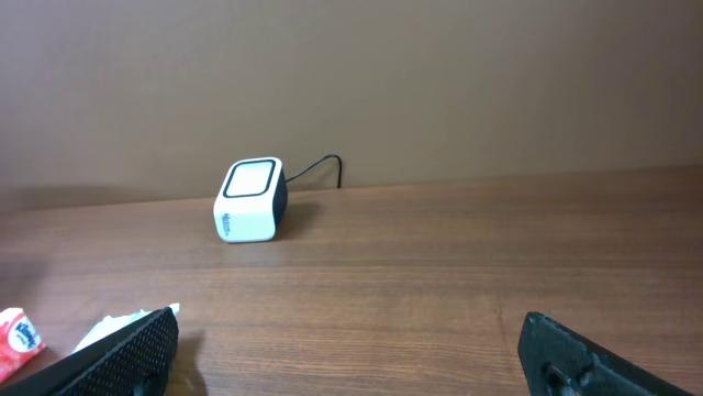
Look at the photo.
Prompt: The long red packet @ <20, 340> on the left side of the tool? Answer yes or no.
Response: Yes

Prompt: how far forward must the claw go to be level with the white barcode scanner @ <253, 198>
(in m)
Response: 0.384m in the pointing direction.

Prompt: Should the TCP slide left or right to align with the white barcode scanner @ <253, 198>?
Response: Hmm, left.

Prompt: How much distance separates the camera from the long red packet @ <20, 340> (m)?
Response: About 0.348m.

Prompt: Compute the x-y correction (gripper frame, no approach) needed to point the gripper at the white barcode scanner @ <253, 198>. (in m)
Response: You'd move 0.137m left and 0.140m down.

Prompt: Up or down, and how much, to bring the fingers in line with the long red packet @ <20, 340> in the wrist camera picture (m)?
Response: Estimate: 0.201m down.

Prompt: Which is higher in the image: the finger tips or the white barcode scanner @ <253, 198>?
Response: In the image, the white barcode scanner @ <253, 198> appears higher than the finger tips.

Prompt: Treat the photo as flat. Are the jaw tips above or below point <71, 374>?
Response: In the photo, the jaw tips are above point <71, 374>.

